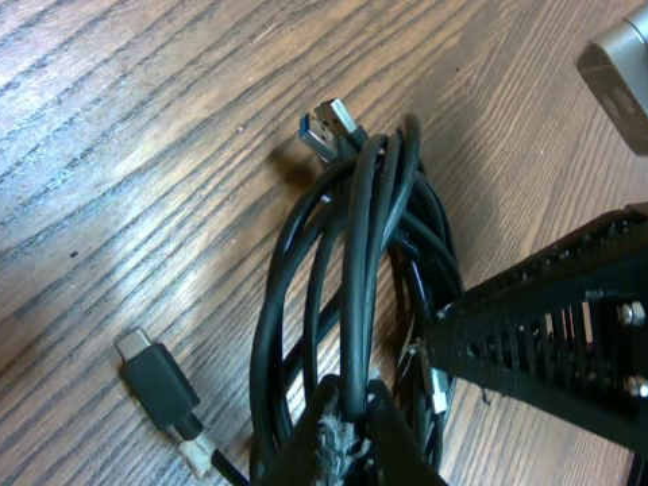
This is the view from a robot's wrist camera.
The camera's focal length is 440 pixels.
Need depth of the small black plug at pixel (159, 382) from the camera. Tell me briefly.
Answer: The depth is 5.0 inches.
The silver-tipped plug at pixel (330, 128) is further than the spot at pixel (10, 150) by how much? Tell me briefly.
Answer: by 1.5 inches
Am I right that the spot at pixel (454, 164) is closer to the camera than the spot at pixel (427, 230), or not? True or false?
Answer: False
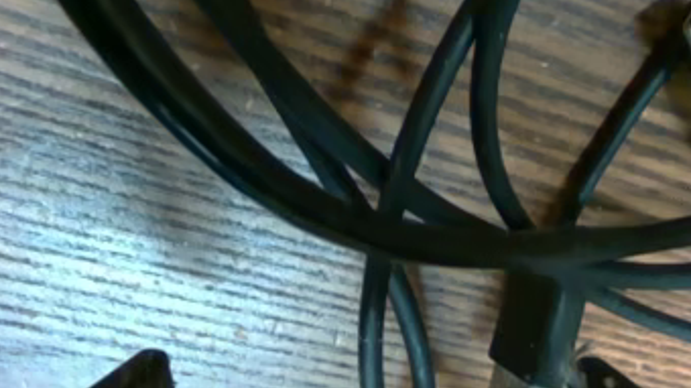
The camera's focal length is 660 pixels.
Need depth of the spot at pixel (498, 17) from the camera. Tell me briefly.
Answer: The depth is 3.7 inches.
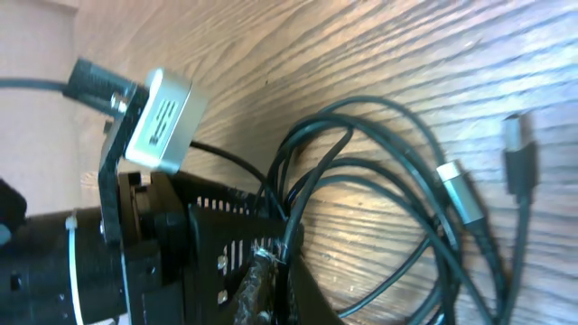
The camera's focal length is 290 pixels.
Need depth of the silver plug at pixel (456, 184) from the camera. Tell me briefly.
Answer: The depth is 5.2 inches.
